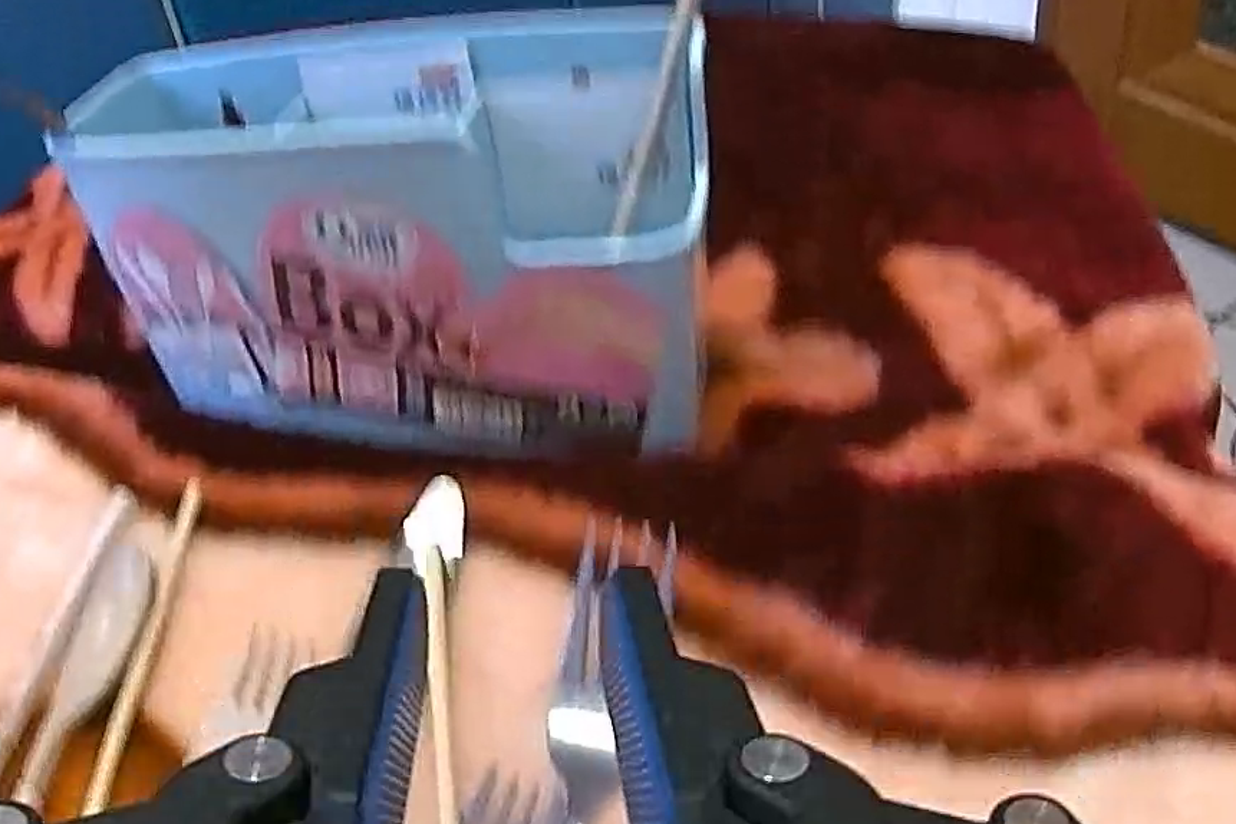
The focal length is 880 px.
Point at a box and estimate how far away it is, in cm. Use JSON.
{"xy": [348, 233], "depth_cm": 21.9}
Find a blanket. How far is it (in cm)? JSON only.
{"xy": [971, 550], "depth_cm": 20.5}
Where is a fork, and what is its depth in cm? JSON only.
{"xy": [500, 816], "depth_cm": 18.0}
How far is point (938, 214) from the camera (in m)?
0.31
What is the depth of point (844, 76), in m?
0.40
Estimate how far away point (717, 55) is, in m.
0.43
